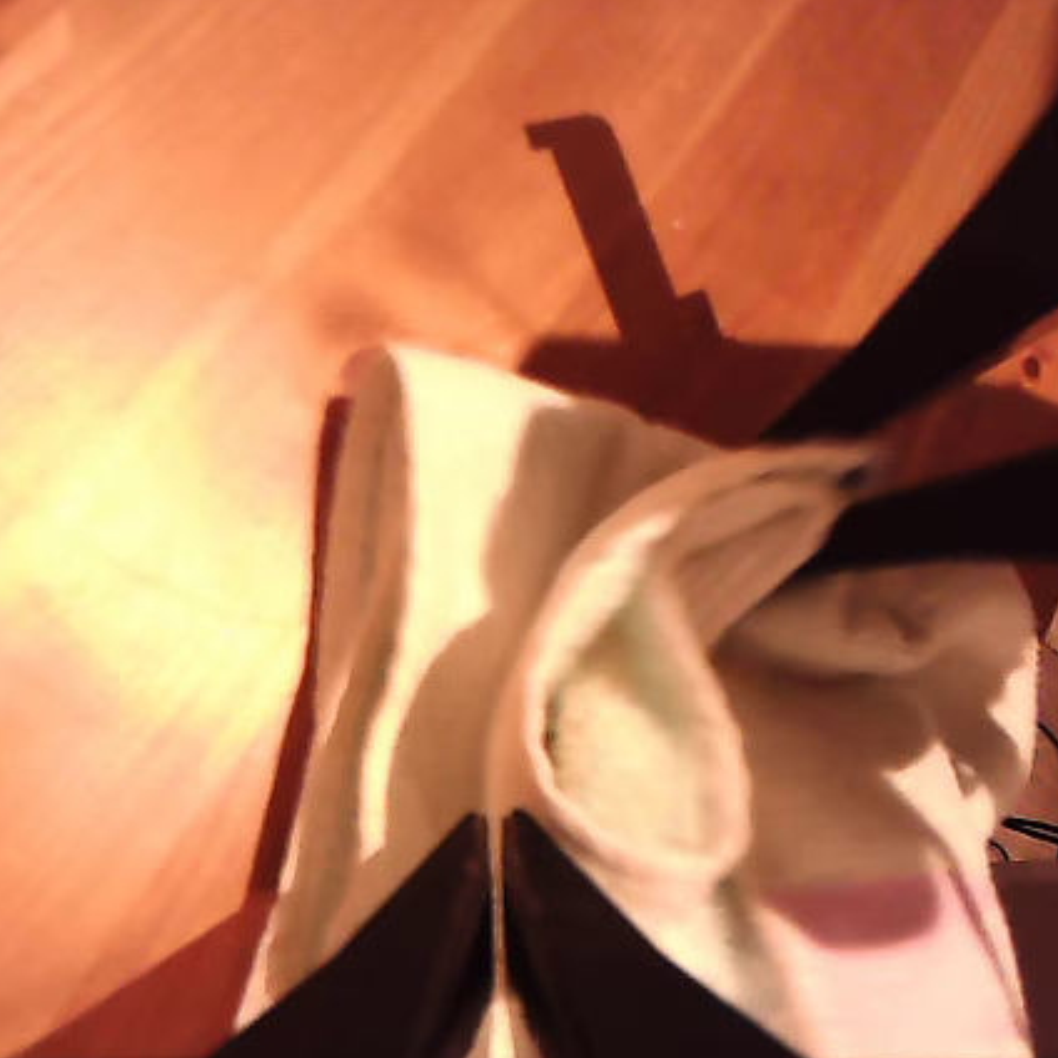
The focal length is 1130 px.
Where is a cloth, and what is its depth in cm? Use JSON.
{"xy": [570, 632], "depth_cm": 13.9}
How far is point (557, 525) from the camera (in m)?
0.17
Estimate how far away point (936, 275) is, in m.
0.15
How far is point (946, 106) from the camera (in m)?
0.27
